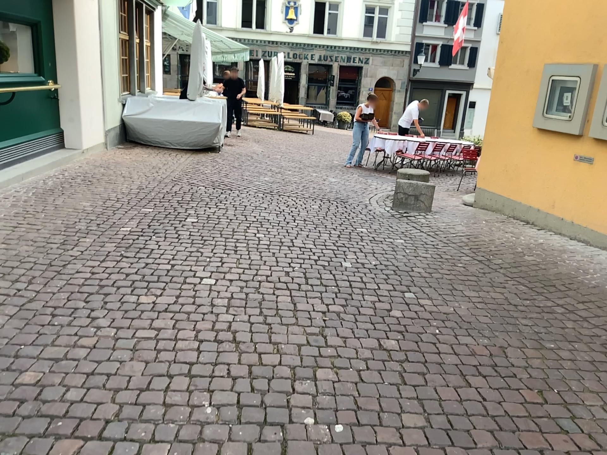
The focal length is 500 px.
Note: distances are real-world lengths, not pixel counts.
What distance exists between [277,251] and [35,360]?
7.30ft

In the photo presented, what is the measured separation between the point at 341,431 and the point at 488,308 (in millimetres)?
1825

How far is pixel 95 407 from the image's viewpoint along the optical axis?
2.09 m

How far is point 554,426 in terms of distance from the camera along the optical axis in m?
2.21

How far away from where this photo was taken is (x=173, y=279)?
11.4ft

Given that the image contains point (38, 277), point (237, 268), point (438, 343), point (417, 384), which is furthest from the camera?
point (237, 268)

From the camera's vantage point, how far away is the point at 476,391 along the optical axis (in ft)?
7.95

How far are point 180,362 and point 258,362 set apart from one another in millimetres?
381

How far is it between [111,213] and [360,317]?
9.74 feet

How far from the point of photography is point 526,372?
2.64 metres

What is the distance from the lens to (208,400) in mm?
2180

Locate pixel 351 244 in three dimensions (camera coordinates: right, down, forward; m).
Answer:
(0.49, 0.15, 4.73)

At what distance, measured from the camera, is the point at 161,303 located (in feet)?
10.1

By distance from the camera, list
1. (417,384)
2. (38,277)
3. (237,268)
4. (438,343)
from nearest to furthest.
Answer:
(417,384)
(438,343)
(38,277)
(237,268)

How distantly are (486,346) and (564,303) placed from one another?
120 centimetres

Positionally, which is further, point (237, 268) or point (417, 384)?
point (237, 268)

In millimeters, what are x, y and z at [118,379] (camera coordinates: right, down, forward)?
(-817, 688, 2291)

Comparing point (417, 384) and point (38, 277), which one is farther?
point (38, 277)

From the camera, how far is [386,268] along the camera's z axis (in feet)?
13.5

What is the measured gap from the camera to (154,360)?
8.06 ft

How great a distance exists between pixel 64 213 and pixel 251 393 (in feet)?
11.2

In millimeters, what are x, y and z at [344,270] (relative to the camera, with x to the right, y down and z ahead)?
(357, 335, 3979)
